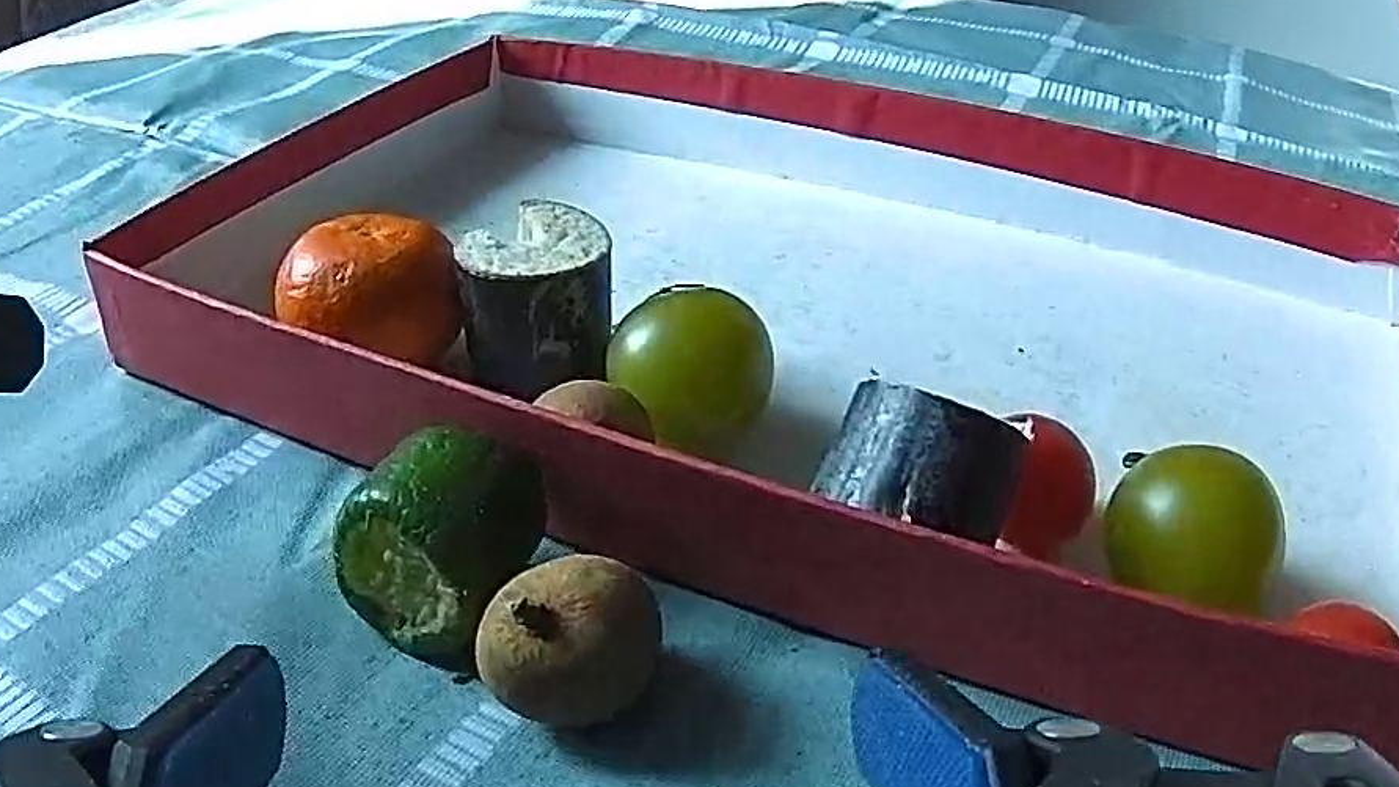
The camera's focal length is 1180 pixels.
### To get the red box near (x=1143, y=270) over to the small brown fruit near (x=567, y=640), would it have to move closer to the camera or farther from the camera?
Closer

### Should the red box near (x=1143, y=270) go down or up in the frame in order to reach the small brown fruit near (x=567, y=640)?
Down

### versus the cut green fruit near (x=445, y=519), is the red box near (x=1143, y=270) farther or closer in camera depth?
Farther

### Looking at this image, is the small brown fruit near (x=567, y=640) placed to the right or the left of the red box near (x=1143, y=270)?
Left

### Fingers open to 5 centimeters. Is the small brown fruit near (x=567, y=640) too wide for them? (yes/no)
No

